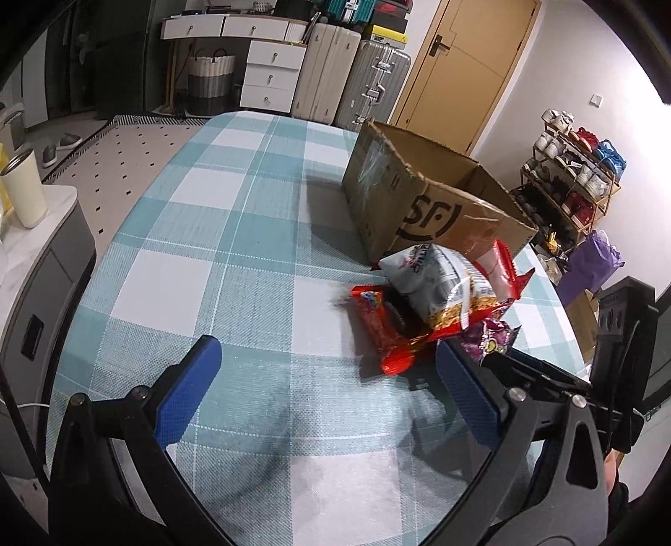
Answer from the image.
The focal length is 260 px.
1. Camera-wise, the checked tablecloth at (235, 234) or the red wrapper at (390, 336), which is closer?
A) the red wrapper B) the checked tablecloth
A)
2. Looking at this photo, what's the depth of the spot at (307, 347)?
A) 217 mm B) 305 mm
A)
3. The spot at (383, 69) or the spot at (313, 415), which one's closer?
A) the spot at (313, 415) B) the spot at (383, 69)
A)
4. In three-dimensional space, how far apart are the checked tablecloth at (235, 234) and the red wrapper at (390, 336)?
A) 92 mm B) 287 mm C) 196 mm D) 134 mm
C)
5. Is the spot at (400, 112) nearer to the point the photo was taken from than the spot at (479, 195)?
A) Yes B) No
B)
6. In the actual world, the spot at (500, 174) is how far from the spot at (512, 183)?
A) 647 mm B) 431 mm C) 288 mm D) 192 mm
D)
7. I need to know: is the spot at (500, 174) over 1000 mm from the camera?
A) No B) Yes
B)
